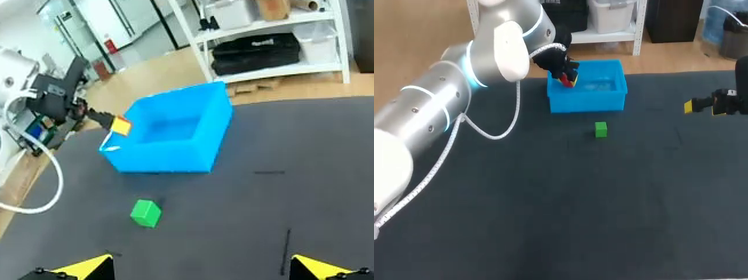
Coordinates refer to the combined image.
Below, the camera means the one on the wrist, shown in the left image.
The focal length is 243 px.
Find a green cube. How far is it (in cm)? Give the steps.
Location: (145, 212)
Opposite edges: (134, 207), (159, 219)
Span in pixels = sqrt((159 - 134)**2 + (219 - 207)**2) = 28 px
Actual span ~ 4.2 cm
Depth = focal length * actual span / span in pixels = 243 * 4.2 / 28 = 36.5 cm
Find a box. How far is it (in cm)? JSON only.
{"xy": [172, 130], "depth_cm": 51.5}
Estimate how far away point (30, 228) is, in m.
0.505
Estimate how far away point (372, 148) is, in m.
0.297
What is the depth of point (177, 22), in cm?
316.4
